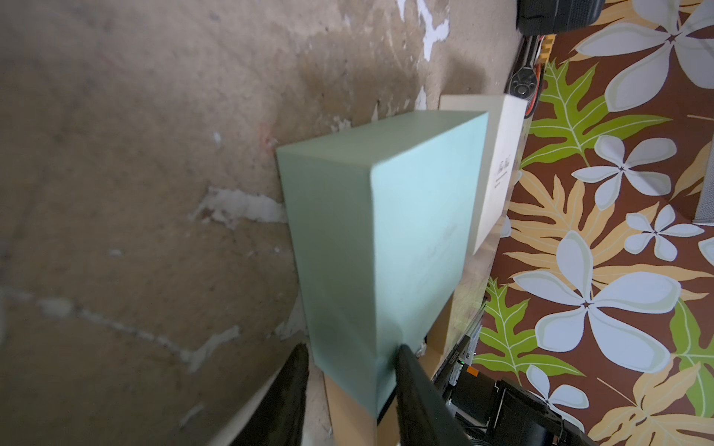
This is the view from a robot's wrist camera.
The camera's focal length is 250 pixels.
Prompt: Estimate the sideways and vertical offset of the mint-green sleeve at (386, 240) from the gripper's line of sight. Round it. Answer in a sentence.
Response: The in-plane displacement between the gripper axis and the mint-green sleeve at (386, 240) amounts to 0 inches to the right and 2 inches up.

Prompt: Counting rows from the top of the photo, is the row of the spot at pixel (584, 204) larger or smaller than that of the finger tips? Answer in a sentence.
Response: The row number is smaller for the spot at pixel (584, 204).

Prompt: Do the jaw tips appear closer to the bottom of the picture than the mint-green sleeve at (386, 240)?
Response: Yes.

